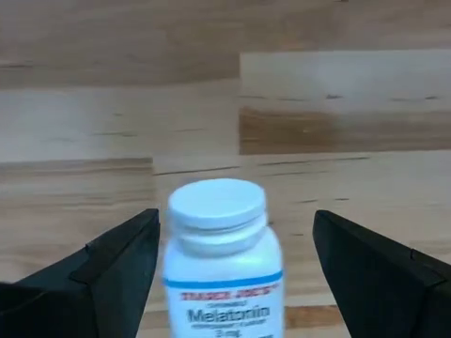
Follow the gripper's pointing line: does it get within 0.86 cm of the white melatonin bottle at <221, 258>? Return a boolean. False
